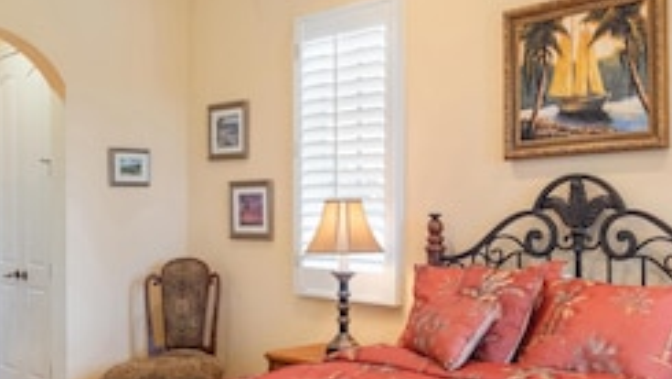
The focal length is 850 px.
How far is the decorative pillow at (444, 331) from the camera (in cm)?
316.2
